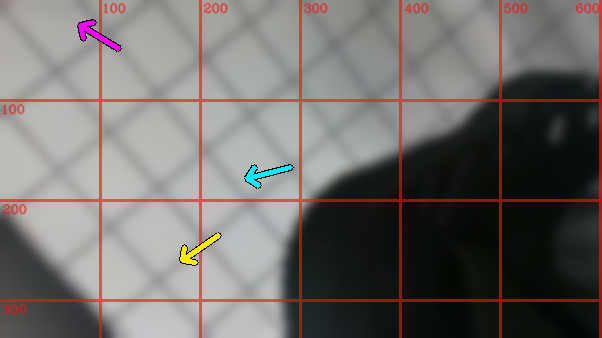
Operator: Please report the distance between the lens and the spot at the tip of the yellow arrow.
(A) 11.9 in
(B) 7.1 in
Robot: (A)
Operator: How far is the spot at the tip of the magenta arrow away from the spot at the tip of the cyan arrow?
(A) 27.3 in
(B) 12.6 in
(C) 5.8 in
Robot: (C)
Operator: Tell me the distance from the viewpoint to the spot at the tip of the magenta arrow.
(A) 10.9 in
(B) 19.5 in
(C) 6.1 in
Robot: (A)
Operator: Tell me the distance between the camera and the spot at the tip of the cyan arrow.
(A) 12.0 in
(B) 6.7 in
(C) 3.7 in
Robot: (A)
